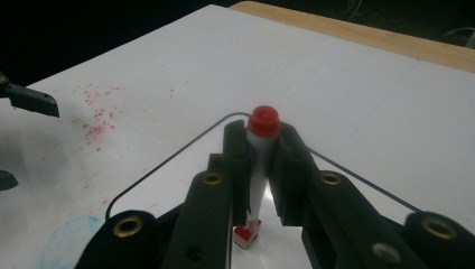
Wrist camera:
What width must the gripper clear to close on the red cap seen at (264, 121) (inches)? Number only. 0.5
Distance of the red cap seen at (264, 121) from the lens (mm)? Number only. 87
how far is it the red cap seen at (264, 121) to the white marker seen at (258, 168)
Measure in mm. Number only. 20
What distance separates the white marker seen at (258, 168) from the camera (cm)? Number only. 9.6
